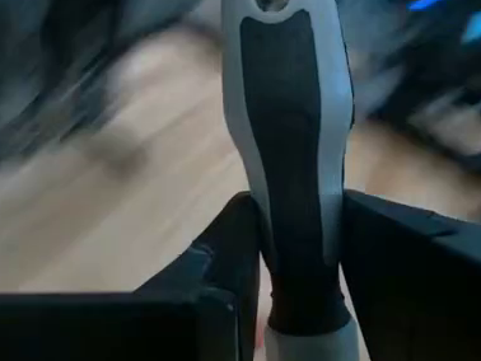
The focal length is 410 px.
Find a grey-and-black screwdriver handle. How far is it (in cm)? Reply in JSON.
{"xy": [286, 76], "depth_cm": 8.4}
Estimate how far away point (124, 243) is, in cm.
33.0
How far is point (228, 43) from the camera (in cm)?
8.5
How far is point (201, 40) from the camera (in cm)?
62.6
